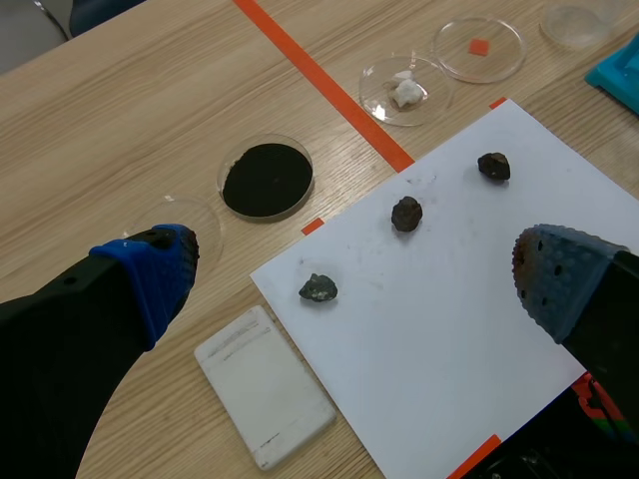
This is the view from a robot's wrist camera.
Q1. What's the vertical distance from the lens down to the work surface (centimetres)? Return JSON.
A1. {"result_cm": 30.5}

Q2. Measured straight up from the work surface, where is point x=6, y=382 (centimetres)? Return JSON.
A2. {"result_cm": 24.6}

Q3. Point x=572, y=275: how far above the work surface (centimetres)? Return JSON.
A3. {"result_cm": 21.5}

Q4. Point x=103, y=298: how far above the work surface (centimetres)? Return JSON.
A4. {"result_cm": 23.2}

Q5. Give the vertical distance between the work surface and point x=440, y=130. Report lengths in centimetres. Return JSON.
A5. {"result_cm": 0.0}

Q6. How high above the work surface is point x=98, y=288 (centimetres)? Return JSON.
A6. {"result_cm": 23.4}

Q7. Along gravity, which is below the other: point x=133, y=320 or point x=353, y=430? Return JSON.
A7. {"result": "point x=353, y=430"}

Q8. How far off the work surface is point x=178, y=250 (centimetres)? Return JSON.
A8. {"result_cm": 21.5}

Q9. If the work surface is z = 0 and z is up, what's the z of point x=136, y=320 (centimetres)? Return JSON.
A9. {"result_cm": 21.9}

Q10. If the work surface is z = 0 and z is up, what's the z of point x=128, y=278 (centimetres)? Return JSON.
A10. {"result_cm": 22.6}

